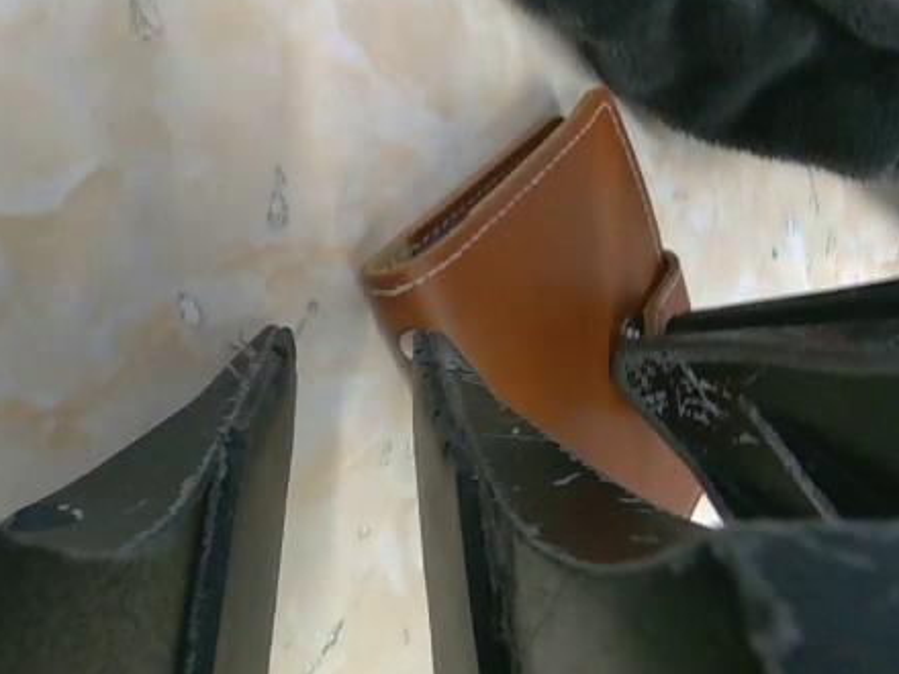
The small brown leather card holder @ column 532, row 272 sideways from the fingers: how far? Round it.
4 centimeters to the right.
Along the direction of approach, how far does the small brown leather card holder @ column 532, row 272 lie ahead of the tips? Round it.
About 3 centimeters.
